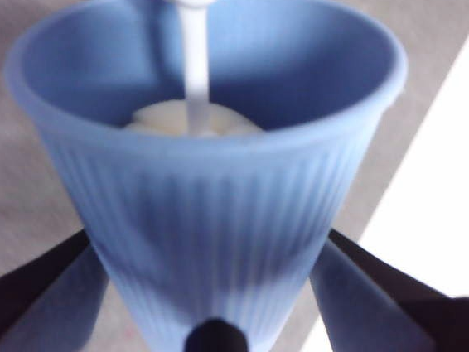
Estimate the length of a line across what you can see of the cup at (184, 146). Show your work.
Actual size: about 7.2 cm
Edges: (8, 59), (331, 219)
Size in the image = sqrt((331 - 8)^2 + (219 - 59)^2) = 360 px
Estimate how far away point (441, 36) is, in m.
0.51
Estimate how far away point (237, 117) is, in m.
0.11
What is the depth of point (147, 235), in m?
0.07
